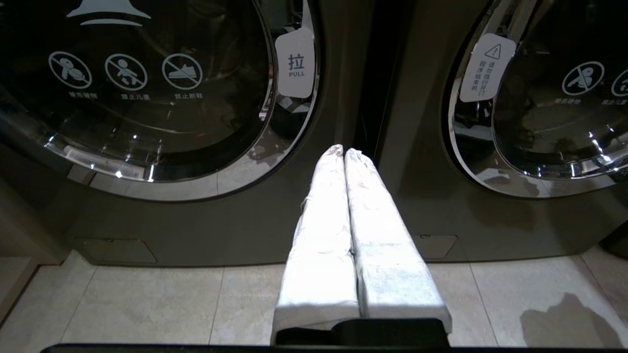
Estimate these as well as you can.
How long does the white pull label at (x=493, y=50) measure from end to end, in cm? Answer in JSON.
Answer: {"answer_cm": 9.1}
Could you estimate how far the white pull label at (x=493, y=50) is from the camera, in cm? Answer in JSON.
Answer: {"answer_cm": 42.1}
